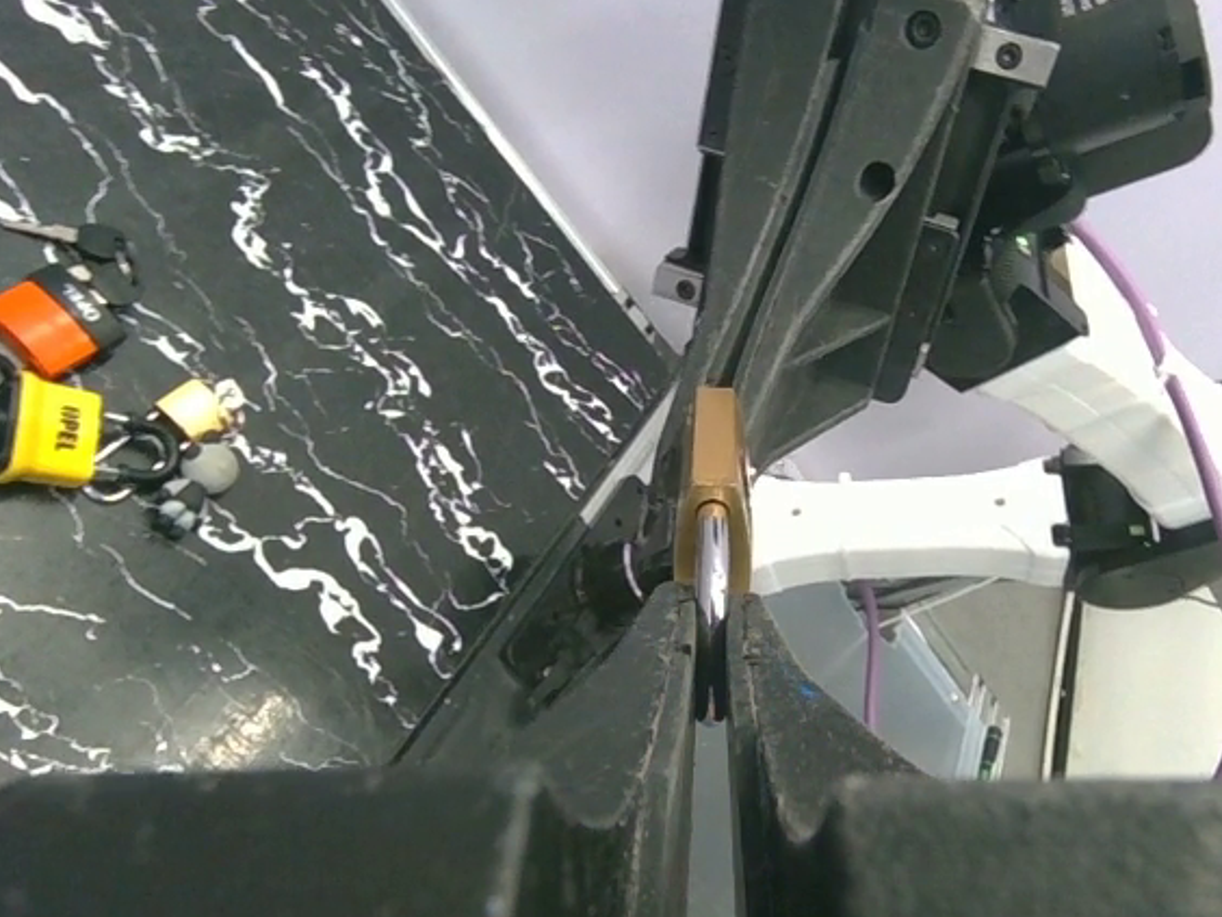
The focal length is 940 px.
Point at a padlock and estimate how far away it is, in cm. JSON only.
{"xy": [55, 321], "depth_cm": 44.1}
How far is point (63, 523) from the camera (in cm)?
43.8
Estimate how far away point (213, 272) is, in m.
0.532
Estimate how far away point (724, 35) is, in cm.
22.0
